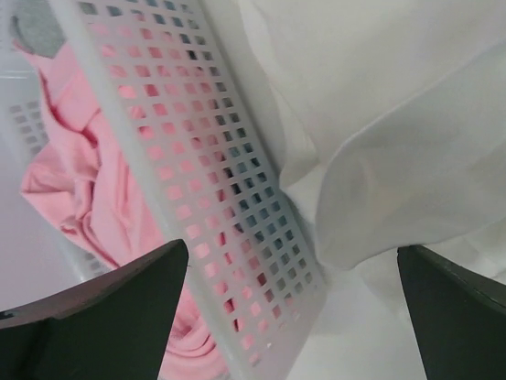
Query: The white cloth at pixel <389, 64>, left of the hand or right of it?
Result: right
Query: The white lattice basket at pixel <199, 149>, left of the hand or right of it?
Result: left
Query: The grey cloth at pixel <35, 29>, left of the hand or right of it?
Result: left
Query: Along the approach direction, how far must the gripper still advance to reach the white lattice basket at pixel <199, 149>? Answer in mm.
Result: 65 millimeters
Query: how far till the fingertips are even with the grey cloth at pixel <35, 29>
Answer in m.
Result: 0.161 meters
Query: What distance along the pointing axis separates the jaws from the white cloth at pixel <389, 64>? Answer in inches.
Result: 3.1 inches
